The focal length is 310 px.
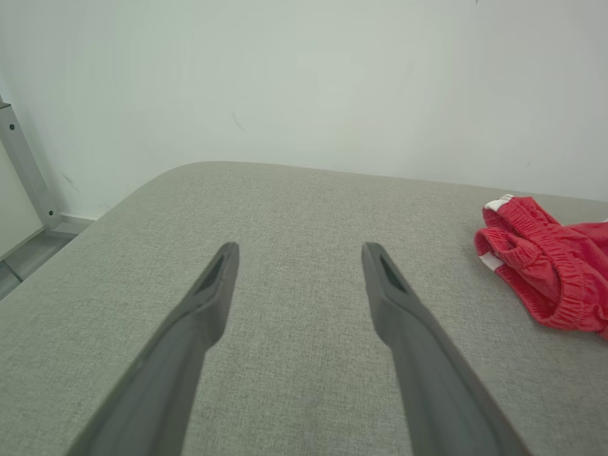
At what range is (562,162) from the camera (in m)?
0.55

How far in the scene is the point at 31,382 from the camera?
18.1 centimetres

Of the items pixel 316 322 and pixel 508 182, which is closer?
pixel 316 322

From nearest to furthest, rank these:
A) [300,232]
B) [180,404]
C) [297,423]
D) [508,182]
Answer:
[180,404]
[297,423]
[300,232]
[508,182]

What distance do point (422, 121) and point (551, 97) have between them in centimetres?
20.6

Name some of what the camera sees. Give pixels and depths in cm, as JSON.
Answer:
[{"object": "garment", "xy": [551, 285], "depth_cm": 21.1}]

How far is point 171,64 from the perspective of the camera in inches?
21.11

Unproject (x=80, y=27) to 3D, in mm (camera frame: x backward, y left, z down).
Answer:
(-516, 400, -360)

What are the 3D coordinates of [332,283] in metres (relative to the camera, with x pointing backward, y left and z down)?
(-0.246, -0.023, 0.044)

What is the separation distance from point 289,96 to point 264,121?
0.07 m

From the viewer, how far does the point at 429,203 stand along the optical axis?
0.36m

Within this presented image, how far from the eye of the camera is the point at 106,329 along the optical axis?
8.31 inches

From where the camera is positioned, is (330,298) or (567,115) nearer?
(330,298)

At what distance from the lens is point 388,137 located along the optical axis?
561mm

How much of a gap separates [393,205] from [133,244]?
0.27 meters

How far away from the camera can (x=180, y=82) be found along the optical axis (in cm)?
55.1

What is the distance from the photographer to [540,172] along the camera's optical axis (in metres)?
0.57

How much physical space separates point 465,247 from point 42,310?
356mm
